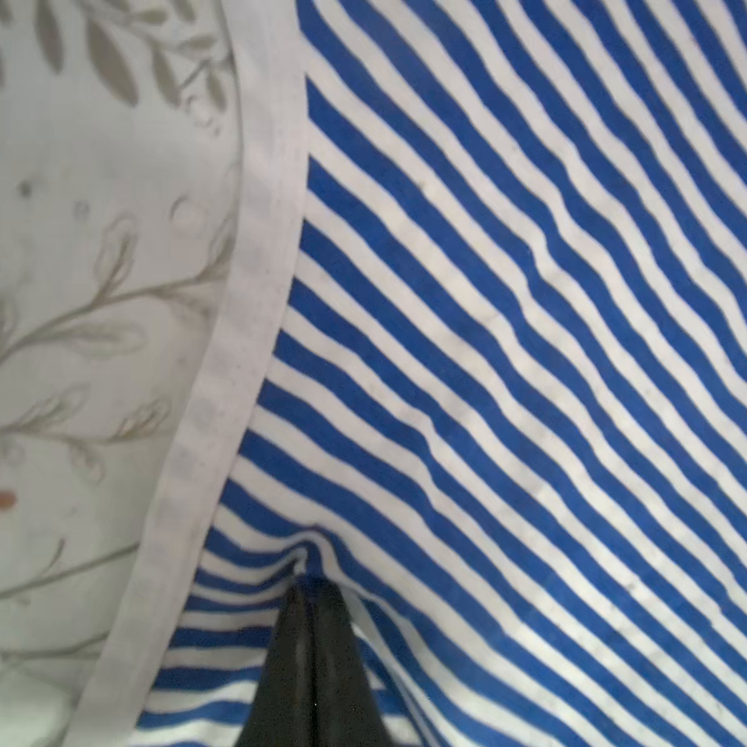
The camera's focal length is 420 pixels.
(1) what correction lines the end effector up with the striped cloth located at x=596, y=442? horizontal and vertical
Solution: 2.7 inches right, then 1.0 inches up
(2) How much more forward travel do the fingers need to be level with the striped cloth?
Solution: 0.9 inches
